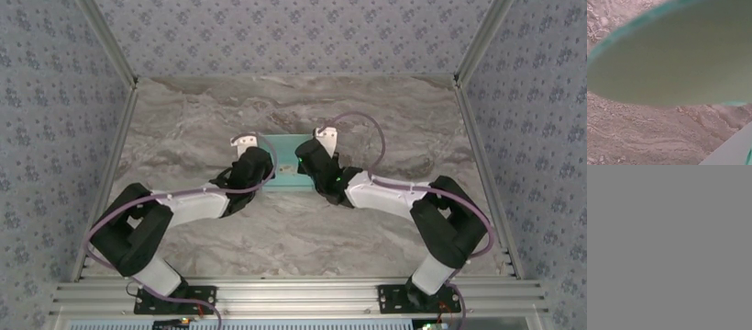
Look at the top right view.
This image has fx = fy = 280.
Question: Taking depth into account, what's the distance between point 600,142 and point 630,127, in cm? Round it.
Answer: Approximately 2 cm.

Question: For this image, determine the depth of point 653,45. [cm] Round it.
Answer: Approximately 5 cm.

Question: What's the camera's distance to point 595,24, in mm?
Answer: Approximately 256 mm.

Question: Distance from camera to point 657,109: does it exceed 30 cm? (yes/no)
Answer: No.

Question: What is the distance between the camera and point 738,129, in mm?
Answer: Approximately 213 mm.

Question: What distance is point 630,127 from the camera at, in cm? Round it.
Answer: Approximately 20 cm.

